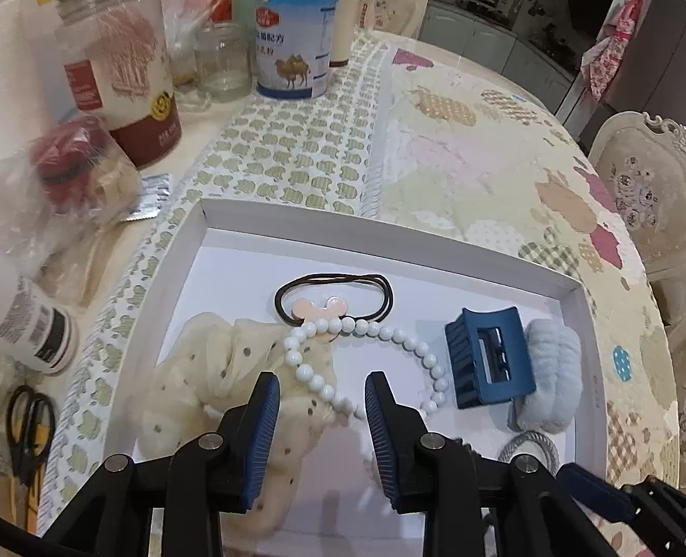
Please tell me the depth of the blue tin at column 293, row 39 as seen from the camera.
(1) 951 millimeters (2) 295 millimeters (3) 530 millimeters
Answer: 2
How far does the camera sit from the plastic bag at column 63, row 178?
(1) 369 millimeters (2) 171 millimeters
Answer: 2
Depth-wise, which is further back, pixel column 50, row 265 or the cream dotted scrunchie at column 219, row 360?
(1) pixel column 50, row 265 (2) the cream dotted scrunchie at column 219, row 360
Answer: 1
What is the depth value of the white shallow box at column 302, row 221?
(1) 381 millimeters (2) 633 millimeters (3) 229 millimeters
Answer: 3
